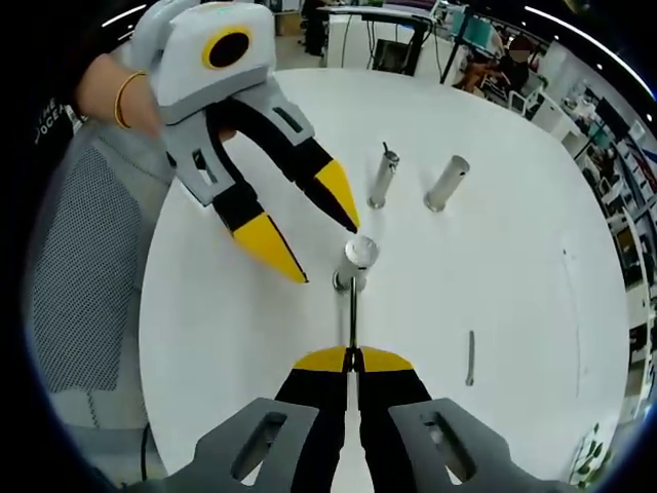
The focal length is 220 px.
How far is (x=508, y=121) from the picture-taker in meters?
0.379

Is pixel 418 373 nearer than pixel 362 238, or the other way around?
pixel 362 238

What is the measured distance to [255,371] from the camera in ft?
0.466

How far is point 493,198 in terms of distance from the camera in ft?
0.777

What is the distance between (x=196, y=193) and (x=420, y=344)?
0.623 ft

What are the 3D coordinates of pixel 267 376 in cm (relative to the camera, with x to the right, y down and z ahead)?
(-5.8, 9.8, 14.2)

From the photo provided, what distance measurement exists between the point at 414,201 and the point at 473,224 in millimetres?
77

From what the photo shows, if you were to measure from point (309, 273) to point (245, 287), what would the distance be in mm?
56

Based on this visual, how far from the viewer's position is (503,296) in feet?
0.598

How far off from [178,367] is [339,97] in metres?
0.427

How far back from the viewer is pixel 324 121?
26.6cm

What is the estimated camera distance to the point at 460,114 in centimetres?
33.0

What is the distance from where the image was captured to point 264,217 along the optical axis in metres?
0.109

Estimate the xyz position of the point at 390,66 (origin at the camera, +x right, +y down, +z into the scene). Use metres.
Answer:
(0.506, -1.944, 1.631)

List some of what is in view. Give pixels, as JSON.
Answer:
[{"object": "cotter pin", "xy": [351, 313]}]

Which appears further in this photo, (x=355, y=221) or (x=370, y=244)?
(x=355, y=221)

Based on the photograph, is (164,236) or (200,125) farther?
(164,236)

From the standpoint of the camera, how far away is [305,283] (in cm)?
17.5
